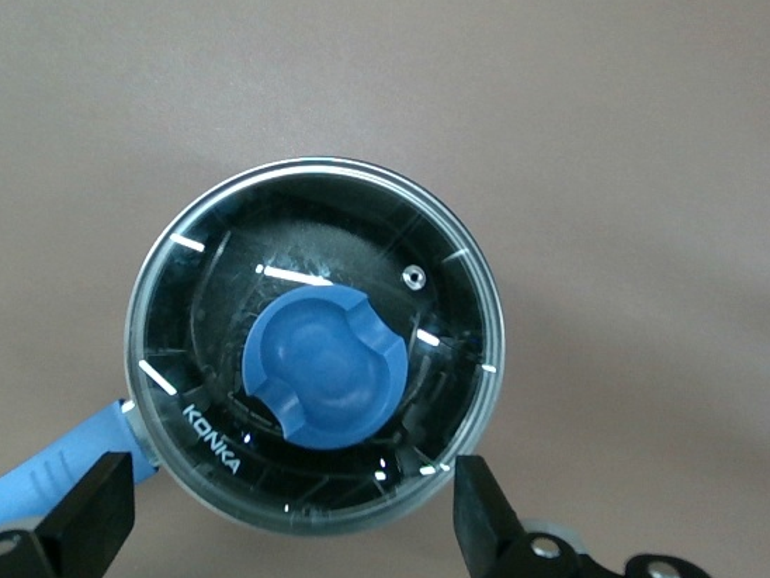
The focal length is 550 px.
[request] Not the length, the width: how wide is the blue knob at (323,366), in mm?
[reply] 61 mm.
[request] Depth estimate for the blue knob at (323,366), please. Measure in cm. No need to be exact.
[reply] 20 cm.
